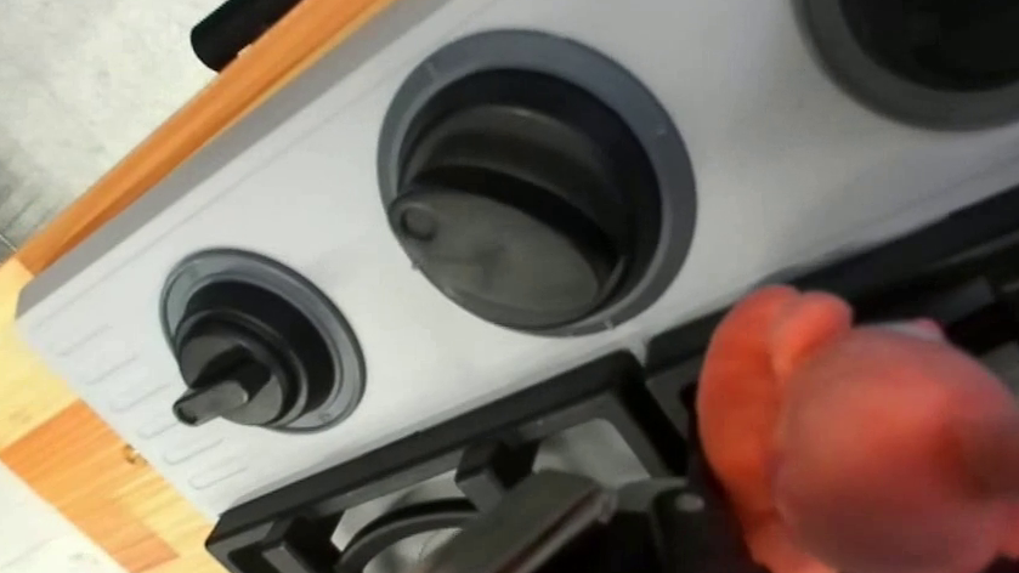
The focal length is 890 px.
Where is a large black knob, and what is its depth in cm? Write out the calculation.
Position in the image: (513, 225)
Edges: (429, 102), (618, 292)
Size in pixels = √((618 − 429)² + (292 − 102)²) = 268 px
Physical size ≈ 4.5 cm
Distance from the camera = focal length × physical size / size in pixels = 890 × 4.5 / 268 = 14.9 cm
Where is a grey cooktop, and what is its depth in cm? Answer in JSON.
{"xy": [745, 176], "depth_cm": 15.0}
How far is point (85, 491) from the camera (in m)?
0.277
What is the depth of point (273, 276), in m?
0.185
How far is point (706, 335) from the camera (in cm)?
16.2
